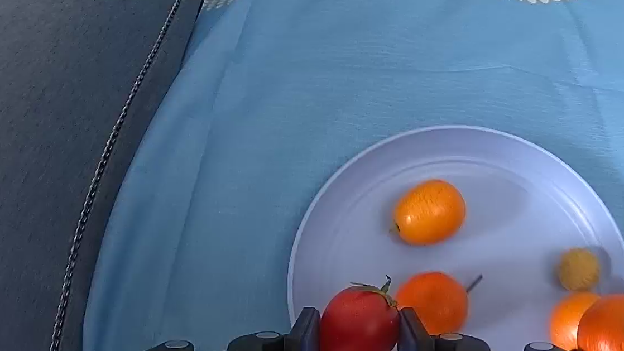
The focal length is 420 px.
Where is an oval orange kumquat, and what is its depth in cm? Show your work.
Position in the image: (430, 211)
Endpoints: (396, 229), (462, 197)
Span in the image = √((462 - 396)² + (229 - 197)²) = 73 px
Actual span ≈ 4.0 cm
Depth = focal length · actual span / span in the image = 420 · 4.0 / 73 = 23.0 cm
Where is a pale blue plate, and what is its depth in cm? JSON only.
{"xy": [484, 157], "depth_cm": 25.1}
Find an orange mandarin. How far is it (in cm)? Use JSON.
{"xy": [618, 334], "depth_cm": 13.7}
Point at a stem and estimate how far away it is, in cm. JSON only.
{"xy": [475, 282], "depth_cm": 22.5}
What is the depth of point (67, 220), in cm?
20.4
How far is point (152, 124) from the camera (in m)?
0.27
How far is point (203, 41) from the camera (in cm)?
30.8
